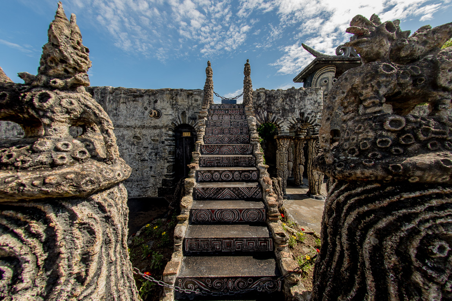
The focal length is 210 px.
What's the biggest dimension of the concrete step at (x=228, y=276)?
3.5 feet
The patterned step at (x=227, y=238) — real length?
3.3 feet
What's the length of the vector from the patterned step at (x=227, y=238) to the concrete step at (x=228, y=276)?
1.3 feet
